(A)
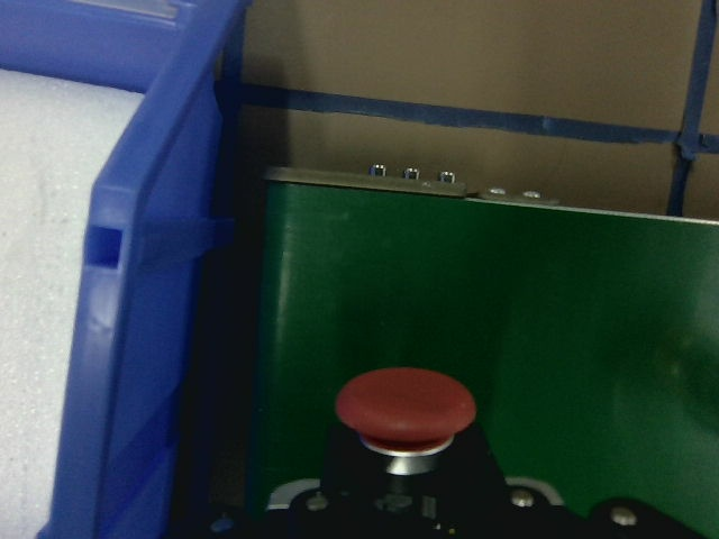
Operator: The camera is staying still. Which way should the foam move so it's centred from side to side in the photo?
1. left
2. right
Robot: 2. right
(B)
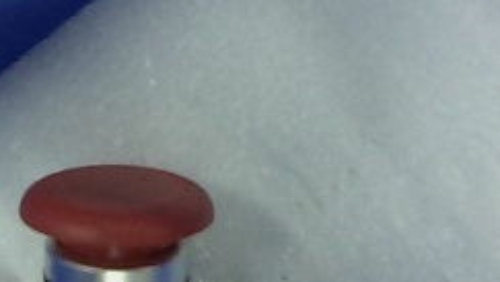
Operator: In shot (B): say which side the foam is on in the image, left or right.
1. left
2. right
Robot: 2. right
